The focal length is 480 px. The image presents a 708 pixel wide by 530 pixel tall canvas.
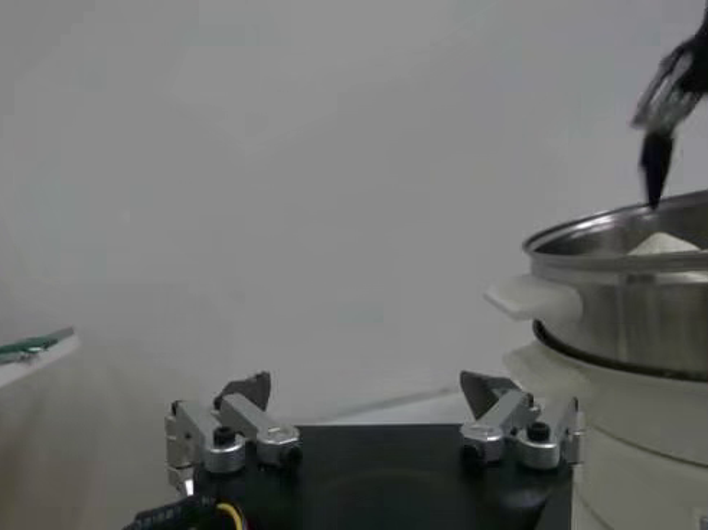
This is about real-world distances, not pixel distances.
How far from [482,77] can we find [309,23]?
23.9cm

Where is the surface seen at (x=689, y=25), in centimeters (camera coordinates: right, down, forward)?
(43.0, -30.7, 61.5)

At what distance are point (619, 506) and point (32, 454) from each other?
775mm

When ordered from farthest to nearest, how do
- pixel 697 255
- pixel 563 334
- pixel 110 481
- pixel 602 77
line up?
pixel 110 481 → pixel 602 77 → pixel 563 334 → pixel 697 255

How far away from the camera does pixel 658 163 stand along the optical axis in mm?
364

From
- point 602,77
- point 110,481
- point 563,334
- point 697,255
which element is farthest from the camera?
point 110,481

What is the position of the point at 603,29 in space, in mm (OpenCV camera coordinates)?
(323, -306, 621)

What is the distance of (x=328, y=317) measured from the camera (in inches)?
26.43

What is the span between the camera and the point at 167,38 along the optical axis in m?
0.625

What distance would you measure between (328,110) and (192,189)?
0.215 metres

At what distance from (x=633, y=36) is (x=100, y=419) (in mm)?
912

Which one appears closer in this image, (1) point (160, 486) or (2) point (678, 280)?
(2) point (678, 280)

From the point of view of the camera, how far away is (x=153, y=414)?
0.688 m

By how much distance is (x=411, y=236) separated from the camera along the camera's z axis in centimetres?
65.7

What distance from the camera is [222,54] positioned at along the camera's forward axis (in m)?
0.627

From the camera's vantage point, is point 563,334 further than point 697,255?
Yes

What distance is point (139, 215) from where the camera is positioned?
2.141 feet

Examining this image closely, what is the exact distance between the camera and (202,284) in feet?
2.180

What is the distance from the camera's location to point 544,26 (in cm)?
62.1

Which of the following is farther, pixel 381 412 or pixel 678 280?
pixel 381 412

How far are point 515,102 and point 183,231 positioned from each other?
48.2cm

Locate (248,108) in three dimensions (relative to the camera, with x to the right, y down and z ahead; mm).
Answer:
(-142, -210, 635)

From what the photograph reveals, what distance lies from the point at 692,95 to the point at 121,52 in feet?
2.117
